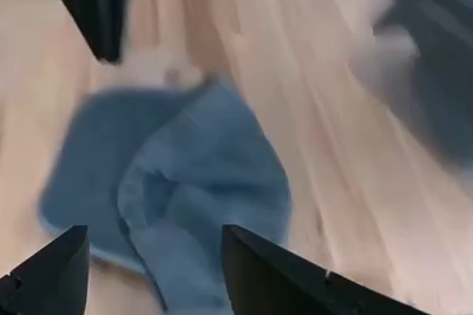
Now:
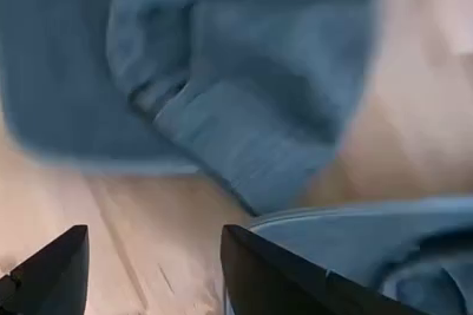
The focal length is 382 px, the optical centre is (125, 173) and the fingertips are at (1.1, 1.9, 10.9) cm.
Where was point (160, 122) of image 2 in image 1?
[134, 235]
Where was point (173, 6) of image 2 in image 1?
[168, 179]
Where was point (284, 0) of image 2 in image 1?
[232, 198]
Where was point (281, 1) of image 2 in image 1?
[230, 198]
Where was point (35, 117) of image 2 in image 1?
[58, 208]
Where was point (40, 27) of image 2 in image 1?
[87, 163]
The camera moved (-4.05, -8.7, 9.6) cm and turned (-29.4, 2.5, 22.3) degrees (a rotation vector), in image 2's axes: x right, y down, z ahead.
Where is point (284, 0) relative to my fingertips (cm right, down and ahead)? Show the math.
Same point in image 1: (232, 198)
Lens distortion: small
Without the rotation = (232, 198) rotated by (29.4, -2.5, -22.3) degrees = (187, -52)
Shift in x = 187 - 284 = -97 px
Pixels from centre = 187 - 125 = 62 px
Depth = (focal length * move right - pixels from centre * move ahead) / shift = (382 * (-4.05) - 62 * 9.6) / (-97) = (-1547.1 - 595.2) / (-97) = -2142.3 / (-97) = 22.1 cm
Right of the camera = (x - centre x) * depth / focal length = (284 - 125) * 22.1 / 382 = 9.2 cm
Down from the camera = (y - centre y) * depth / focal length = (0 - 173) * 22.1 / 382 = -10.0 cm
Offset = (right, down, depth) - fingertips = (9.2, -10.0, 22.1) - (1.1, 1.9, 10.9) = (8.1, -11.9, 11.2) cm
Would the fingertips close on that exact spot? no
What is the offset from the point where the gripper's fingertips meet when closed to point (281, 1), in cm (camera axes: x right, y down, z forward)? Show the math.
Same point in image 1: (230, 198)
Lens distortion: small
Without the rotation = (230, 198) rotated by (29.4, -2.5, -22.3) degrees = (185, -51)
Shift in x = 185 - 281 = -96 px
Pixels from centre = 185 - 125 = 60 px
Depth = (focal length * move right - pixels from centre * move ahead) / shift = (382 * (-4.05) - 60 * 9.6) / (-96) = (-1547.1 - 576) / (-96) = -2123.1 / (-96) = 22.1 cm
Right of the camera ≈ 9.2 cm
Down from the camera ≈ -10.1 cm
Offset = (right, down, depth) - fingertips = (9.2, -10.1, 22.1) - (1.1, 1.9, 10.9) = (8.1, -12.0, 11.2) cm
Would the fingertips close on that exact spot? no
